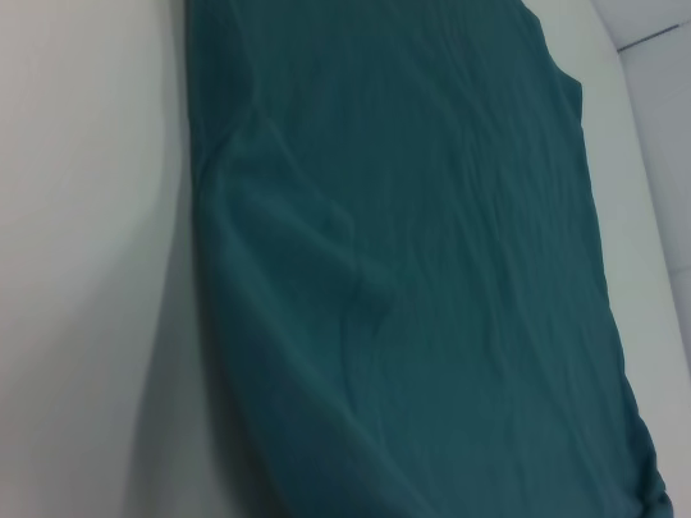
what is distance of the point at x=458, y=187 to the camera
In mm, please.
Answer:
Roughly 458 mm.
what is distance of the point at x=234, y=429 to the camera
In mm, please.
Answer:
Roughly 238 mm.
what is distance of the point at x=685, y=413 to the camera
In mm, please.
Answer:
Roughly 855 mm.
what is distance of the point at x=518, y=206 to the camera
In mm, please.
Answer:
Roughly 548 mm.
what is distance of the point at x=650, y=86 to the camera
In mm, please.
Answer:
Roughly 1161 mm.
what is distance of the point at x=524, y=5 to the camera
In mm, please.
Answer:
Roughly 717 mm.
